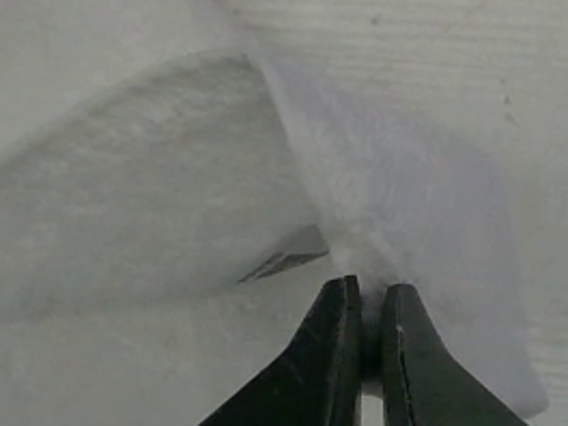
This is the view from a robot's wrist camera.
Guess how far point (x=33, y=87) is from the lens. I need it in metres. Roughly is fine.
Answer:
0.23 meters.
Estimate the camera's range to point (x=106, y=102). I need it in metres. Roughly is fine.
Answer:
0.23 meters.
Please tell me the depth of point (x=532, y=353) as seen from the camera. I need it in metres. Roughly is fine.
Answer:
0.25 meters.
Can you tell how far point (x=420, y=69) is from the camera? I need it in metres. Roughly is fine.
Answer:
0.24 meters.
Compute the norm of the vector from point (x=278, y=302) to point (x=106, y=102). I need it in metres. Roughly is fine.
Answer:
0.07 meters.
